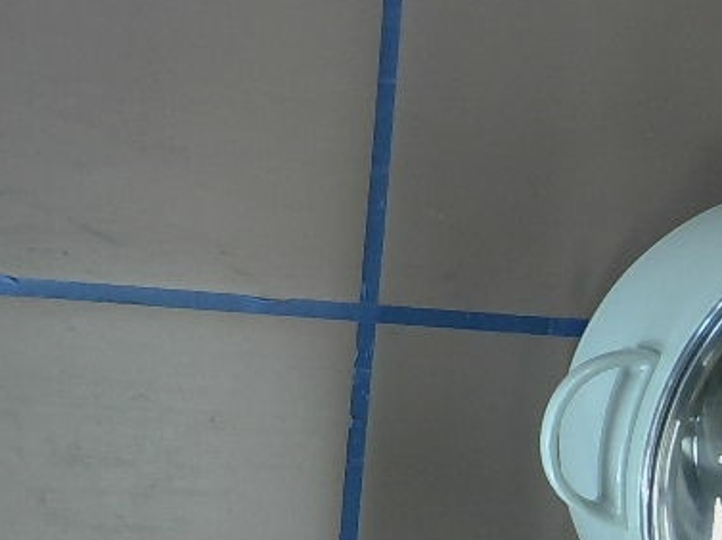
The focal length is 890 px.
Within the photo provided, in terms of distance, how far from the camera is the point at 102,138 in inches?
18.24

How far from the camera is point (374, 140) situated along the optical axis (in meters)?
0.47

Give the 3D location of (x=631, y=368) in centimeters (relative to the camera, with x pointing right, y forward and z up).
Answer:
(10.7, 35.5, -3.9)

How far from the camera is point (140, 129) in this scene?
46.4 centimetres

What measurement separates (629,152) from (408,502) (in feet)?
0.72

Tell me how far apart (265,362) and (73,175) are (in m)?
0.14

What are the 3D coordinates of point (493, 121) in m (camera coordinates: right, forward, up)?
(0.069, 0.470, 0.077)

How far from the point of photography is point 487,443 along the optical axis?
1.568 feet

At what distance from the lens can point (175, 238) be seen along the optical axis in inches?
18.39

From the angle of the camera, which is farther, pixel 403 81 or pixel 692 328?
pixel 403 81

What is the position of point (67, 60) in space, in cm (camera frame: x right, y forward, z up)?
(-15.2, 46.1, 10.9)

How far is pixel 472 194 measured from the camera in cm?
47.2

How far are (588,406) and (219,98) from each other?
0.792 feet

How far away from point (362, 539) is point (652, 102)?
27.8 centimetres

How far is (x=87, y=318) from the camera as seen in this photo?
1.533 ft

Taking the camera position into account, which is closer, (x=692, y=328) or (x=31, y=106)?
(x=692, y=328)

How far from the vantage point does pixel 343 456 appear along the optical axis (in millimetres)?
475

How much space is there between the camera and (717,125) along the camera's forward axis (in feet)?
1.56

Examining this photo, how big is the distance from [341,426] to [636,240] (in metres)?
0.18

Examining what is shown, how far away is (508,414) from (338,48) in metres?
0.21

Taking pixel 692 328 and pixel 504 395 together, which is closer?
pixel 692 328
